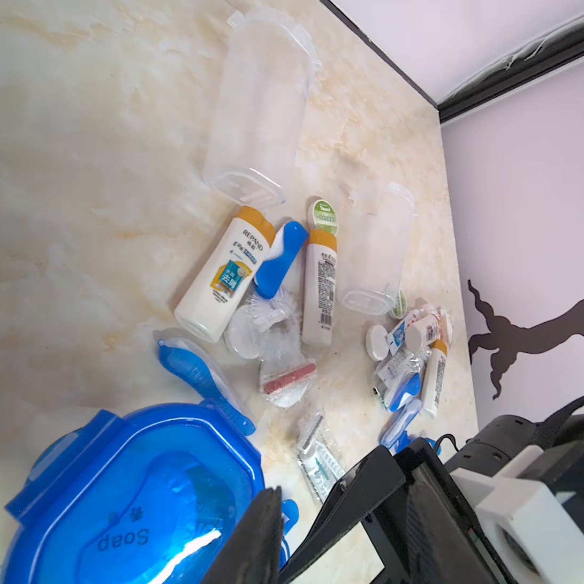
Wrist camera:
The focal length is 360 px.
Compute the depth of the kit at (123, 539) in camera coordinates. Give it in inches. Tell me briefly.
=> Approximately 4.7 in.
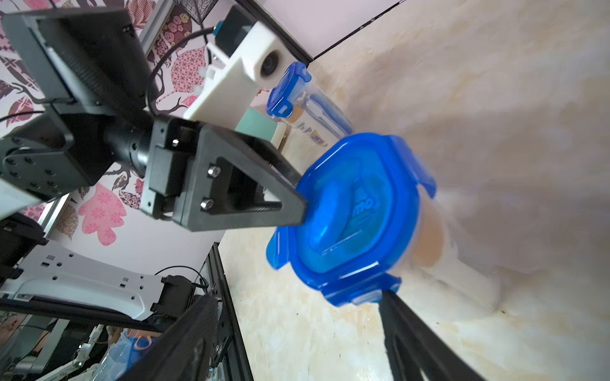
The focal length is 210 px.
Compute the depth of the toiletry kit at (304, 124) in camera coordinates. Give it in inches. Tell me briefly.
=> Approximately 13.9 in.
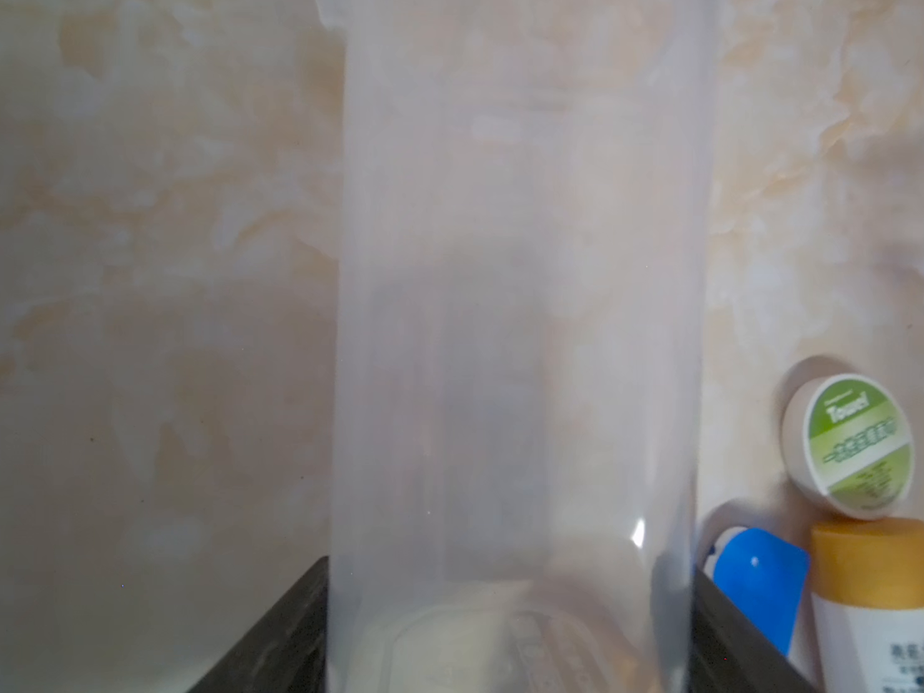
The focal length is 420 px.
Compute the depth of the green-topped tub at (847, 442) in camera coordinates. Give it in inches. Tell me briefly.
=> Approximately 5.6 in.
